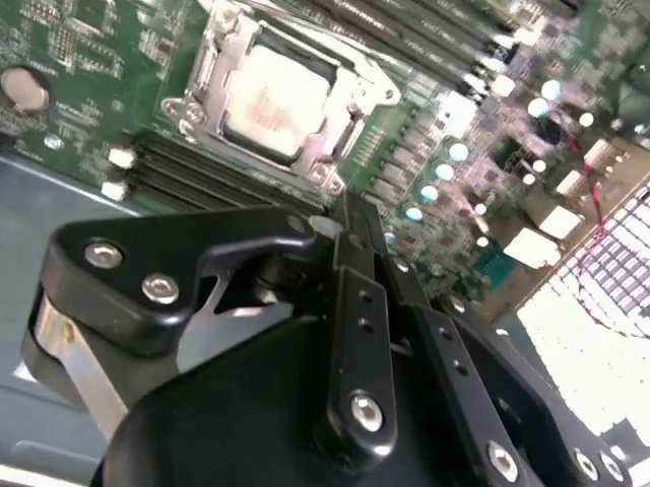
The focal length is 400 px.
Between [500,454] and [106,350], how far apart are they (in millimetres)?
68

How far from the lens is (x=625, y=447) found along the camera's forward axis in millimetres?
145

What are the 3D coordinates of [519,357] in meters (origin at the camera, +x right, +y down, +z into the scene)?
(0.051, 0.030, 0.104)

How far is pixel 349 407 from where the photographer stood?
0.061 m

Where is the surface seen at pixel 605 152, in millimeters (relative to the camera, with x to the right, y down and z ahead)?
(138, -43, 194)

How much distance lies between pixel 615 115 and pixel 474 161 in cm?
6.9

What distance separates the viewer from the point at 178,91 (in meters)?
0.199

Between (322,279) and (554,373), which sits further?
(554,373)

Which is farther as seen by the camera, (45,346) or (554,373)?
(554,373)

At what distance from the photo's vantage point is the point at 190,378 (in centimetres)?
6.2

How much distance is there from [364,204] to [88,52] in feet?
0.501

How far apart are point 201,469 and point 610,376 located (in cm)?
17.3

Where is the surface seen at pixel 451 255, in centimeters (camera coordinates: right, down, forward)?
(7.8, 0.8, 24.6)

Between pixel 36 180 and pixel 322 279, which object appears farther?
pixel 36 180

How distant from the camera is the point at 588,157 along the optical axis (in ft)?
0.644

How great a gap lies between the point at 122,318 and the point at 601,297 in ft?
0.638

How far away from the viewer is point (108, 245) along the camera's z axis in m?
0.074

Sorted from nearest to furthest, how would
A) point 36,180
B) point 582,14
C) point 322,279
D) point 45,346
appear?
point 45,346 < point 322,279 < point 582,14 < point 36,180

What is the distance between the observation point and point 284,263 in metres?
0.107

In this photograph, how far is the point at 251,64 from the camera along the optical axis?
0.184 m

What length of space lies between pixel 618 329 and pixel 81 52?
10.65 inches

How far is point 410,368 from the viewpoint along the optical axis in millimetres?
87

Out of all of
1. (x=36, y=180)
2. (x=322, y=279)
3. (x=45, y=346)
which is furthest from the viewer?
(x=36, y=180)
